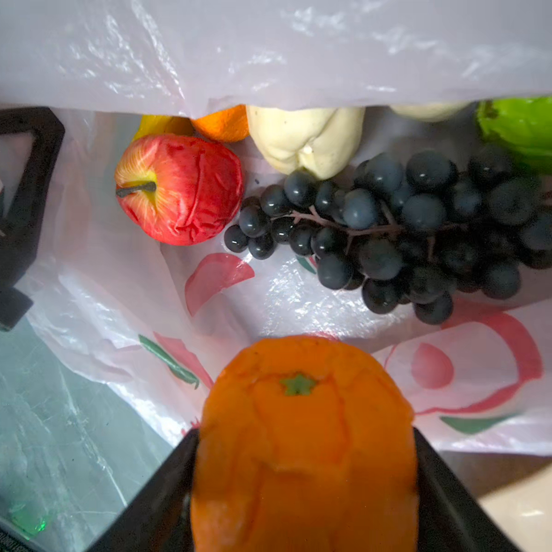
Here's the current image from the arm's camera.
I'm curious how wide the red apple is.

Around 0.070 metres.

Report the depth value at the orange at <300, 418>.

Around 0.076 metres.

